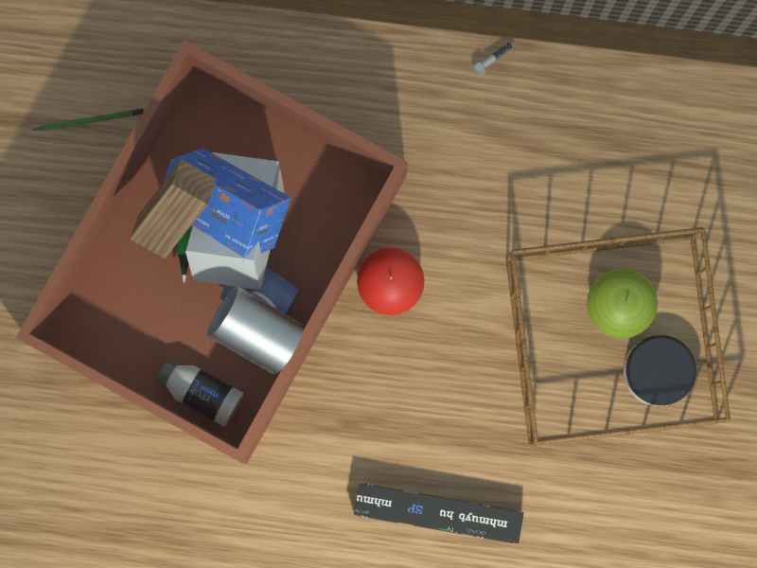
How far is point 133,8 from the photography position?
267.4 cm

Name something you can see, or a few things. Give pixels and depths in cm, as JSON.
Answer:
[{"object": "can", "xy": [660, 370], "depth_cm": 260.2}, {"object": "mug", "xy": [255, 328], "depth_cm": 248.9}]

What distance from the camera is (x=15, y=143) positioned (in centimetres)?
265.9

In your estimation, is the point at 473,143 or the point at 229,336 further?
the point at 473,143

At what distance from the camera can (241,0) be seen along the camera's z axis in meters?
3.37

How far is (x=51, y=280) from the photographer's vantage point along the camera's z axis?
8.280 feet

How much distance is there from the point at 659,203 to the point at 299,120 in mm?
452

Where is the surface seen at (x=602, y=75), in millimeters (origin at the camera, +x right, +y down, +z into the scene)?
(275, -257, 2668)

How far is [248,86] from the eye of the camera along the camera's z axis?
2.55 m

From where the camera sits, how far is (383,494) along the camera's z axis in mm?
2578

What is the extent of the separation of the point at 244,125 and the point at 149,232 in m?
0.23

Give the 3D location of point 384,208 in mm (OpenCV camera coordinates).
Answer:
(7, -89, 2576)

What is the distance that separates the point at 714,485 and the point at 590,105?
19.16 inches

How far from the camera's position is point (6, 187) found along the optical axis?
265.4 cm

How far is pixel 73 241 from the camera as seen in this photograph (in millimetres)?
2528

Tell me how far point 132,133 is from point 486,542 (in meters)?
0.65

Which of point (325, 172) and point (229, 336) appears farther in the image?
point (325, 172)
